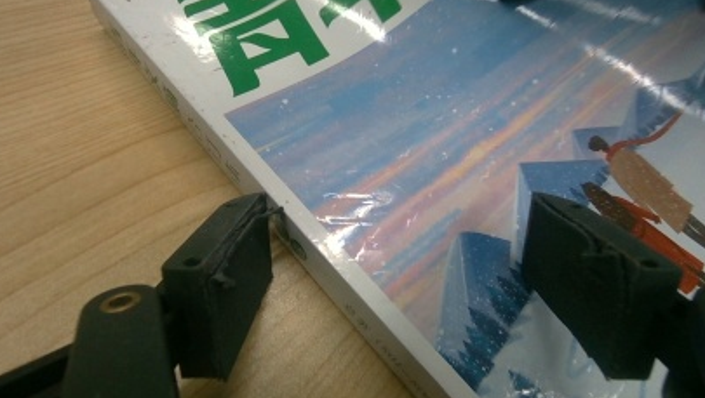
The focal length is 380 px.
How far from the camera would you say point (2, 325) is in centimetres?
8.6

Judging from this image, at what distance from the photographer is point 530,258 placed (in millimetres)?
87

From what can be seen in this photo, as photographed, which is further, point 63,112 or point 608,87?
point 608,87

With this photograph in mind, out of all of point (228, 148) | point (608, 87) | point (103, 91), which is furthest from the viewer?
point (608, 87)

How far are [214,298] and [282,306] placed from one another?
0.131ft

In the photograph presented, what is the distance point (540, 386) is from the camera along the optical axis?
0.259 feet

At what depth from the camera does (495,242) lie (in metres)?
0.10

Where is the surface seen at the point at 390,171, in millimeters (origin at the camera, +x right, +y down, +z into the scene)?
(10, -7, 100)

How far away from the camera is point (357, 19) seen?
141mm

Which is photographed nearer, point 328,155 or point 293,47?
point 328,155

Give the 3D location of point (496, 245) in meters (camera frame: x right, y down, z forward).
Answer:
(0.036, 0.012, 0.094)

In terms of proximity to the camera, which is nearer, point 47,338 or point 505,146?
point 47,338

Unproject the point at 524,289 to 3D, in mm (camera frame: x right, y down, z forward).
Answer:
(41, 22, 89)

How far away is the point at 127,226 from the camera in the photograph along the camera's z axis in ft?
0.34

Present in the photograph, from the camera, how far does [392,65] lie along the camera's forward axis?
4.95 inches

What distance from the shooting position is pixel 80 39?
134 mm

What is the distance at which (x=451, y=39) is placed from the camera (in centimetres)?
14.1

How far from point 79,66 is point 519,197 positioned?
14.7 centimetres

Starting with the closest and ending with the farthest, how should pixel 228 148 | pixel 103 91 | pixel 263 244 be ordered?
1. pixel 263 244
2. pixel 228 148
3. pixel 103 91

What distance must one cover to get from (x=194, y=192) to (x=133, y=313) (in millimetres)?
61

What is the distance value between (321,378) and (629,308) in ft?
0.22

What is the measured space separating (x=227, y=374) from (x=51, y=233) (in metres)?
0.07
